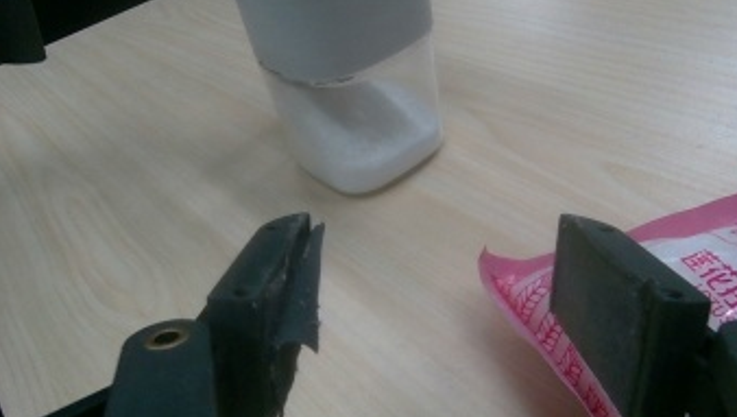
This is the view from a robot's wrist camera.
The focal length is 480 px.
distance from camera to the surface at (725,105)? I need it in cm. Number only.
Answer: 24.1
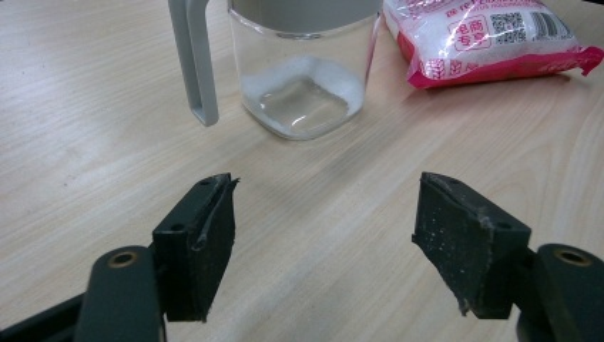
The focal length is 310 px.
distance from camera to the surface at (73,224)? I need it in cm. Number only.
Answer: 14.8
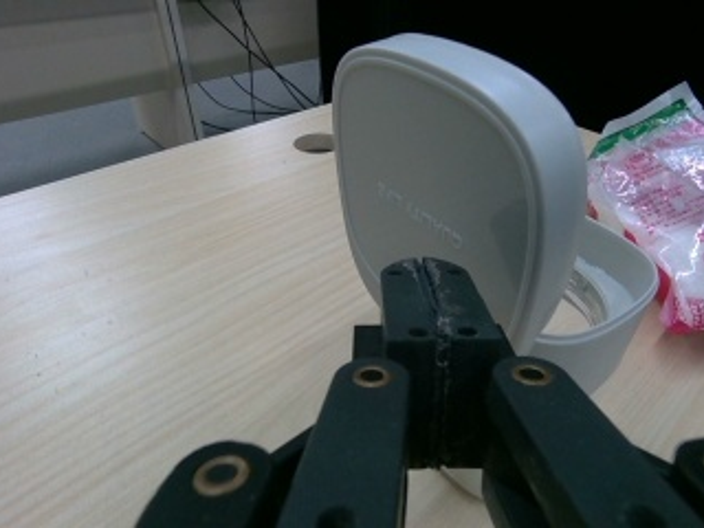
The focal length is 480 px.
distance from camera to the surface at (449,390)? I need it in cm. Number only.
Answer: 8.0
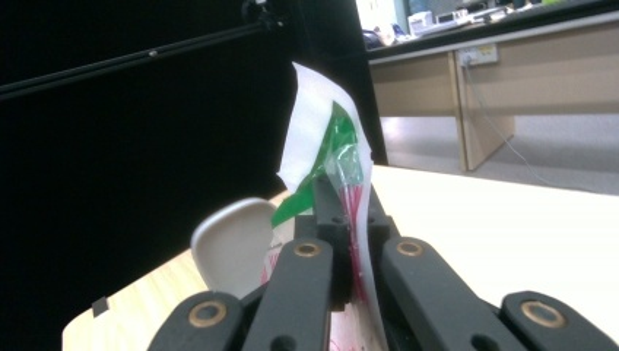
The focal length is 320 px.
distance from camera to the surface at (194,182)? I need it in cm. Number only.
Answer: 113.2
